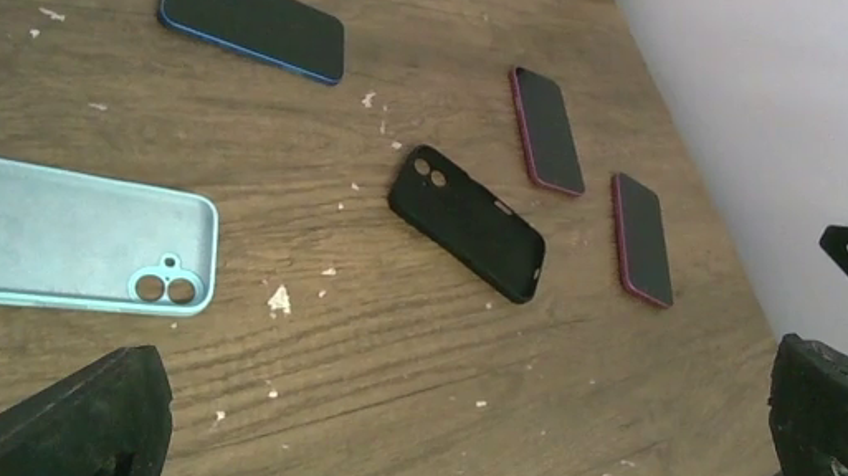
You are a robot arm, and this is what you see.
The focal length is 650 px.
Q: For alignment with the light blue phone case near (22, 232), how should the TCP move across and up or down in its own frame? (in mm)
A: 237 left, 114 down
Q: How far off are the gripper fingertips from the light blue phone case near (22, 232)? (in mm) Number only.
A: 343
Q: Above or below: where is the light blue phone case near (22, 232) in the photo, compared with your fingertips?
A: above
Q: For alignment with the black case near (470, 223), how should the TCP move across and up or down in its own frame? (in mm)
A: 4 right, 216 down
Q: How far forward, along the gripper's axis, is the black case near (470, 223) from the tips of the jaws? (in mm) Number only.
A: 393
